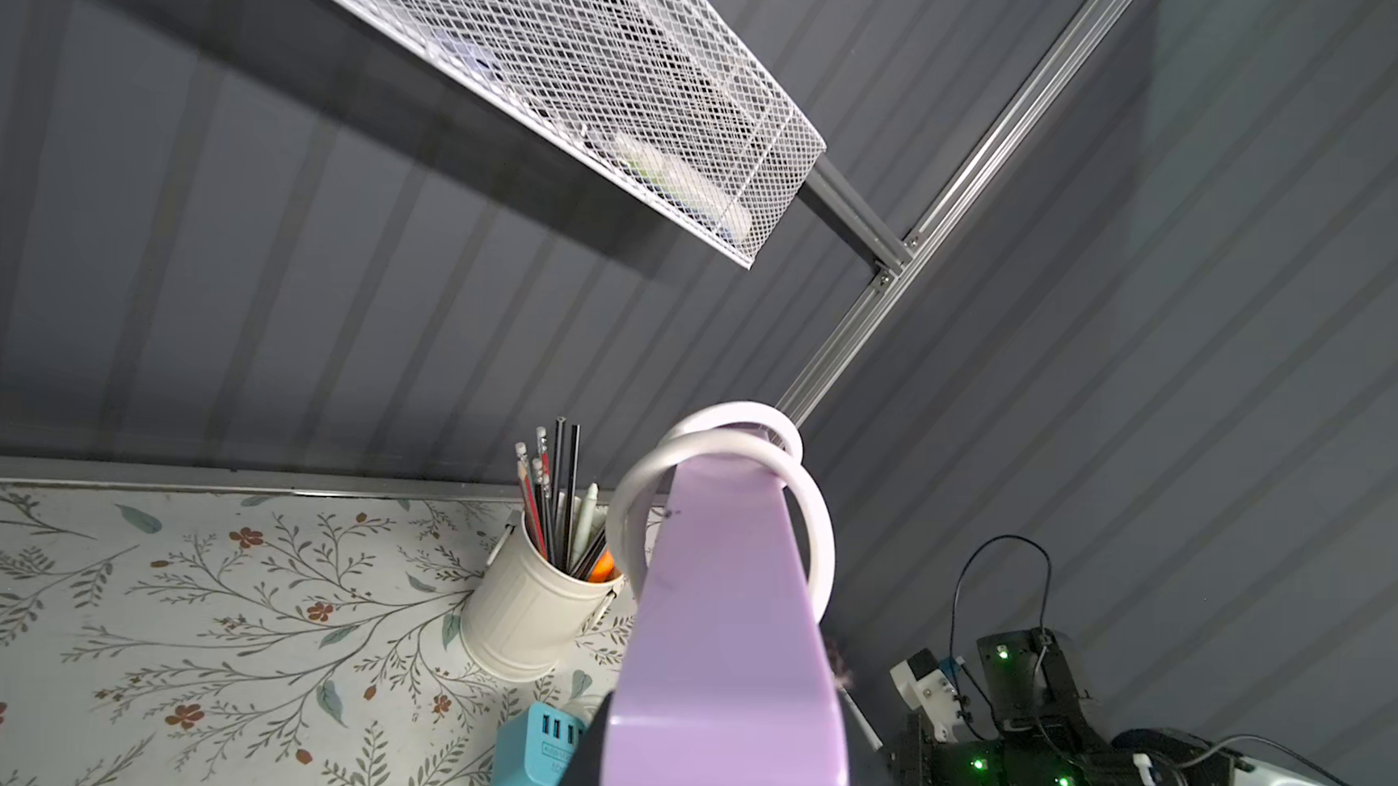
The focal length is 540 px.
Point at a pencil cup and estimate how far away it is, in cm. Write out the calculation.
Location: (528, 611)
Edge pixels: (480, 582), (576, 637)
Apparent size = √((576 − 480)² + (637 − 582)²) = 111 px
Real size ≈ 8.5 cm
Depth = focal length × real size ÷ apparent size = 540 × 8.5 ÷ 111 = 41.4 cm
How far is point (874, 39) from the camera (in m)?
0.533
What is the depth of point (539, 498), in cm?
42.7
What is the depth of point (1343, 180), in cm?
53.3
